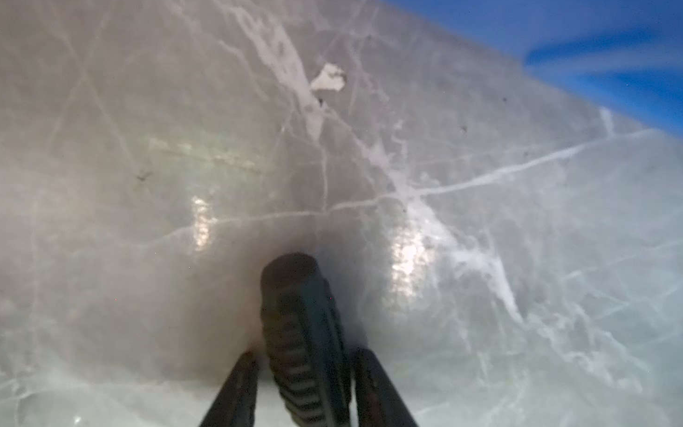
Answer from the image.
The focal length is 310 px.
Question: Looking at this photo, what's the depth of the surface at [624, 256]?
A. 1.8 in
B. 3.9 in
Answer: B

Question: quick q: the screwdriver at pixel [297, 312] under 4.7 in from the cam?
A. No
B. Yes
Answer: B

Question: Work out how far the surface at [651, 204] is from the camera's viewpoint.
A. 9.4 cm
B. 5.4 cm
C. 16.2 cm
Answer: A

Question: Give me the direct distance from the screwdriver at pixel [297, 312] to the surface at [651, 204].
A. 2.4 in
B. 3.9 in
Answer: B

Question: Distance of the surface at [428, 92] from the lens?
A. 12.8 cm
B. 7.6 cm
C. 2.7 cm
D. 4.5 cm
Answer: B

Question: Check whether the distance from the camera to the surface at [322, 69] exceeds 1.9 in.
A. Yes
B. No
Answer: A

